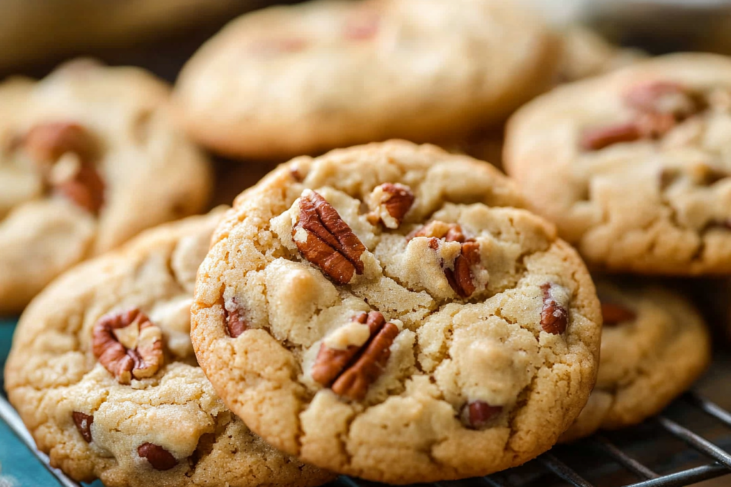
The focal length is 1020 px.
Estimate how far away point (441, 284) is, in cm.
18.1
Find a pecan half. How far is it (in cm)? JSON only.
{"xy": [647, 118], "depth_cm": 22.4}
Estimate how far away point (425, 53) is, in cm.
24.7
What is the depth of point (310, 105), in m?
0.24
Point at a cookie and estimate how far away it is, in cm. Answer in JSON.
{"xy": [642, 355], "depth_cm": 20.5}
